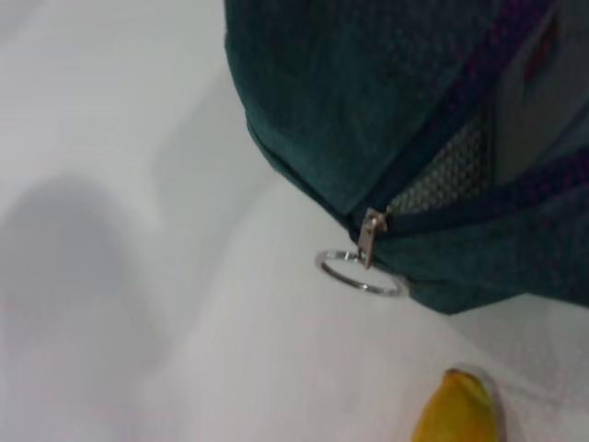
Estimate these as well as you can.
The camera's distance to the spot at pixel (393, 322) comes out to 26.7 centimeters.
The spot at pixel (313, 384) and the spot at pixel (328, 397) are 0.9 centimeters apart.
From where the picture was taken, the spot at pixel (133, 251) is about 31.6 centimeters away.
